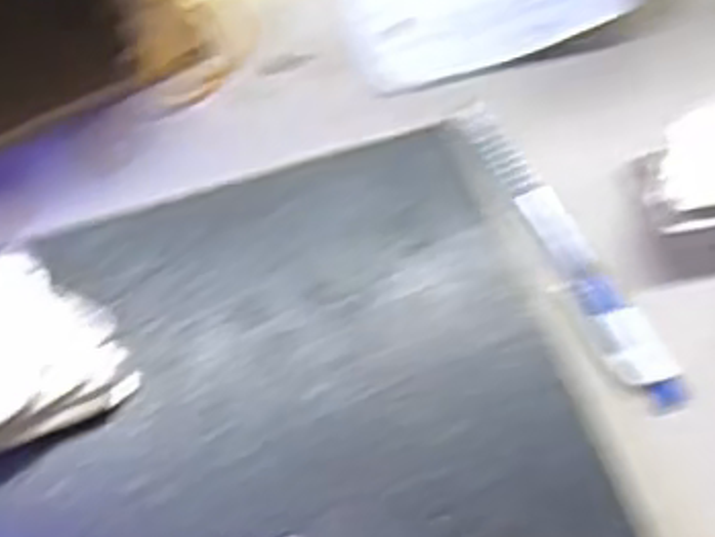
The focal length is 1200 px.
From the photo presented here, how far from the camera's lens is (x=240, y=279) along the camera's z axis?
0.416m

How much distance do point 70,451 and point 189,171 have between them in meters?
0.131

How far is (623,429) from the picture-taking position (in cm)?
43.5

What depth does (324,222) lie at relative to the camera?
1.398ft

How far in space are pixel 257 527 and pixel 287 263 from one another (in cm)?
9.3

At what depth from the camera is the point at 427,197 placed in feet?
1.422

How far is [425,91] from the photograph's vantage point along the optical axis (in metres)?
0.486

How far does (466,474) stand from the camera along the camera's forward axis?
404mm

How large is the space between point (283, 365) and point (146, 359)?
4.7 centimetres

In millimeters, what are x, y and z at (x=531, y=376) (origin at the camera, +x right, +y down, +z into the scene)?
(58, 37, 421)

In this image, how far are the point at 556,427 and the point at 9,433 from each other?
0.599ft

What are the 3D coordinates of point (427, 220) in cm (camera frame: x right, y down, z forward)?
(2.3, -1.7, 43.0)

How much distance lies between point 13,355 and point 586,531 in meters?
0.195

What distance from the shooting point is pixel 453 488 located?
0.401 meters

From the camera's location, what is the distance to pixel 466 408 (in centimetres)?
41.2

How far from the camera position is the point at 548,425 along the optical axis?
0.414m

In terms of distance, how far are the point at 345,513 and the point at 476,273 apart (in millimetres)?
97

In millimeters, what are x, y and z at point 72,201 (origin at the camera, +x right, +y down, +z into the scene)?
(-109, -26, 450)
